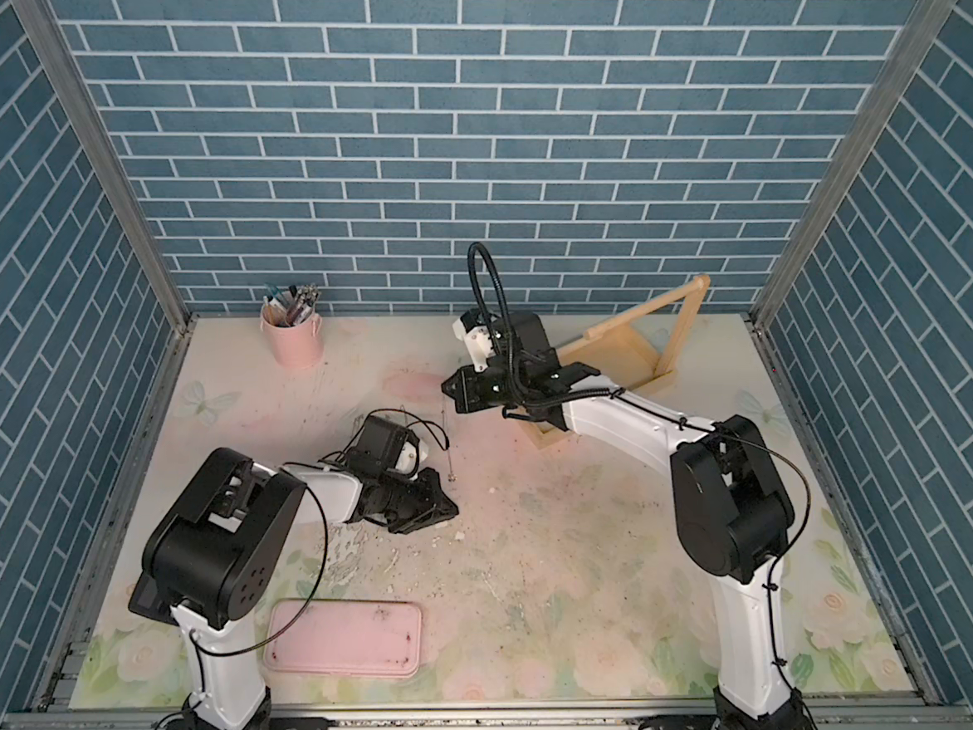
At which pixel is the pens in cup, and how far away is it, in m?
(295, 304), 1.020 m
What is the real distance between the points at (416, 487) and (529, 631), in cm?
25.2
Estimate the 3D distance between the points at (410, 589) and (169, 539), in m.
0.45
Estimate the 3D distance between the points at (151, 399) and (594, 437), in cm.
87.1
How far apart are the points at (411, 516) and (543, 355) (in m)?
0.30
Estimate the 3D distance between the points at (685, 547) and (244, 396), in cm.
79.6
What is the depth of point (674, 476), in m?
0.56
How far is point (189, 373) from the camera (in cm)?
114.9
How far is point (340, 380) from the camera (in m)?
1.14
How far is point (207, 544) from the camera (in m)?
0.51
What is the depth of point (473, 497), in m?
0.98
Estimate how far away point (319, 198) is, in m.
1.06
